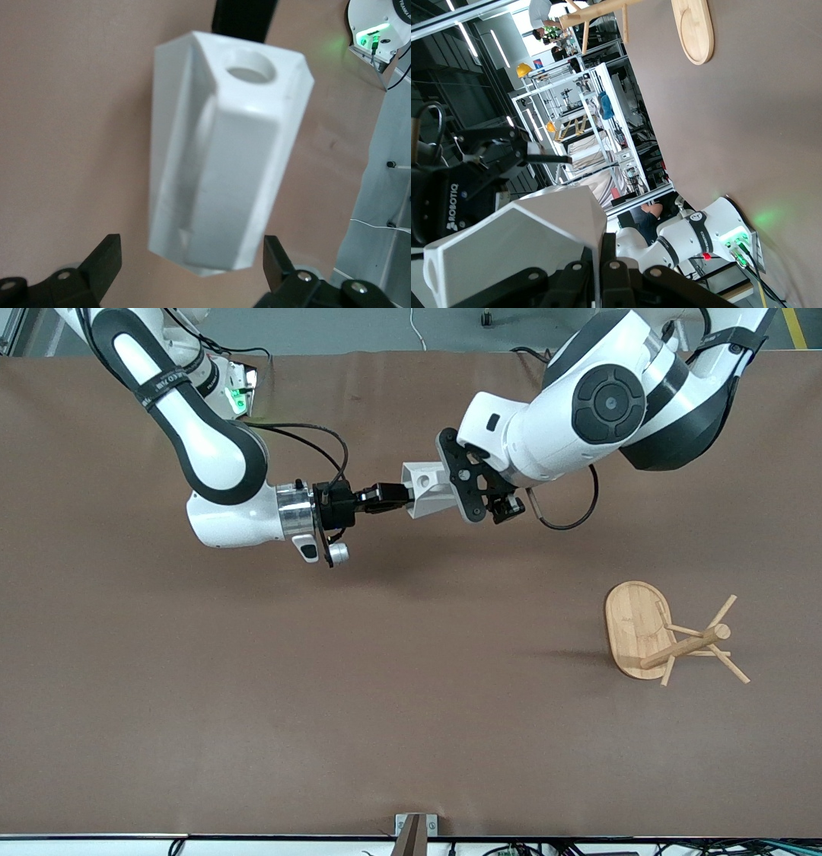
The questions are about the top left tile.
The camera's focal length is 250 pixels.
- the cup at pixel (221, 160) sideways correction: right 1.9 centimeters
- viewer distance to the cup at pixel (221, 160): 15.9 centimeters
